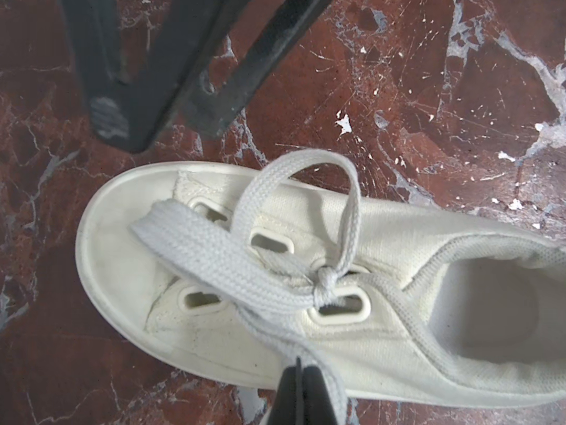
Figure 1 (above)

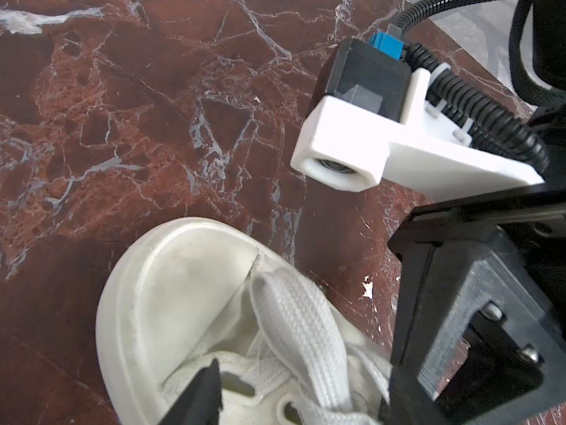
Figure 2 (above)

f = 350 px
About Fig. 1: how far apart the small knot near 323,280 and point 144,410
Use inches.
approximately 5.4 inches
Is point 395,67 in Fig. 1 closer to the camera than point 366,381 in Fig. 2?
no
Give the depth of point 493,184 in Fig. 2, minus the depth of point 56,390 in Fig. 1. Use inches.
-3.0 inches
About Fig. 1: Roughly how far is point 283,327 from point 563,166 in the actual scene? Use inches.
approximately 7.6 inches
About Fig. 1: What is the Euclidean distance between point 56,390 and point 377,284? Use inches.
approximately 7.5 inches
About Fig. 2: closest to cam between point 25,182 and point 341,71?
point 341,71
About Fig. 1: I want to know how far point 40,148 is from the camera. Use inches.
approximately 9.3 inches
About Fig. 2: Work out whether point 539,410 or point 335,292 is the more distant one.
point 335,292
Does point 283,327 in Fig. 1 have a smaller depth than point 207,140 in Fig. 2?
yes
